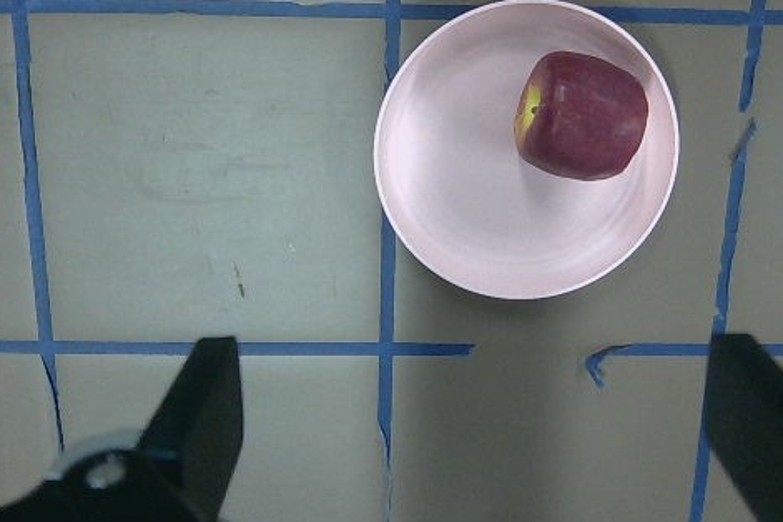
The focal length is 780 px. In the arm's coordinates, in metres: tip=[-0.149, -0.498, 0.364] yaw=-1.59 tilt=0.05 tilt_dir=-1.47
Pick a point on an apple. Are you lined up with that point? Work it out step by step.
Apple: pixel (581, 110)
Where the gripper would land: (418, 115)
Error right in the image ≈ 0.090 m
Error up in the image ≈ 0.011 m
Image right, in the arm's axes = (cos(yaw), sin(yaw)) = (cos(-1.59), sin(-1.59)) = (-0.019, -1.000)
Image up, in the arm's axes = (-sin(yaw), cos(yaw)) = (1.000, -0.019)
Move = error right × image right + error up × image up = 0.090 × (-0.019, -1.000) + 0.011 × (1.000, -0.019) = (0.009, -0.090) m
Goal = tip + move = (-0.149, -0.498) + (0.009, -0.090) = (-0.140, -0.588) m
Length of the move = √(0.009² + (-0.090)²) = 0.090 m
Lined up (within 0.02 m)? 0.090 ≥ 0.02, so no
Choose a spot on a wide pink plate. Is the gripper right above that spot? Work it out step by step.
Wide pink plate: pixel (507, 230)
Where the gripper would land: (418, 115)
Error right in the image ≈ 0.060 m
Error up in the image ≈ -0.081 m
Image right, in the arm's axes = (cos(yaw), sin(yaw)) = (cos(-1.59), sin(-1.59)) = (-0.019, -1.000)
Image up, in the arm's axes = (-sin(yaw), cos(yaw)) = (1.000, -0.019)
Move = error right × image right + error up × image up = 0.060 × (-0.019, -1.000) + (-0.081) × (1.000, -0.019) = (-0.082, -0.058) m
Goal = tip + move = (-0.149, -0.498) + (-0.082, -0.058) = (-0.231, -0.556) m
Length of the move = √((-0.082)² + (-0.058)²) = 0.100 m
Lined up (within 0.02 m)? 0.100 ≥ 0.02, so no
